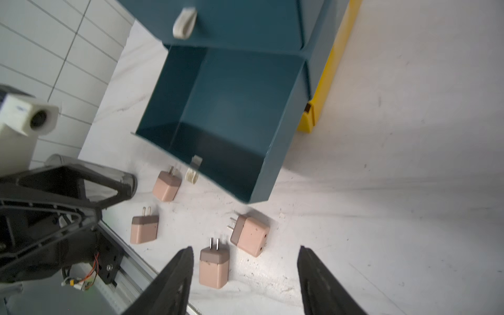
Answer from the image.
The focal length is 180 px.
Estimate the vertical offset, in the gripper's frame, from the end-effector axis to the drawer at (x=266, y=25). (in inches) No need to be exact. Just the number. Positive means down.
-4
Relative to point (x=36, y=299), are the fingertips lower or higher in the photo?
higher
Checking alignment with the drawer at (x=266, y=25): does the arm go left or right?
right
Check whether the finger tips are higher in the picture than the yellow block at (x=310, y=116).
no
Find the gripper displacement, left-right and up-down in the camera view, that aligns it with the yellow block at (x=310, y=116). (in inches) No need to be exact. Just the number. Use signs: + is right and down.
[+3, -1]
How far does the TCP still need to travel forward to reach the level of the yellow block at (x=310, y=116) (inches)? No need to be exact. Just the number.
7
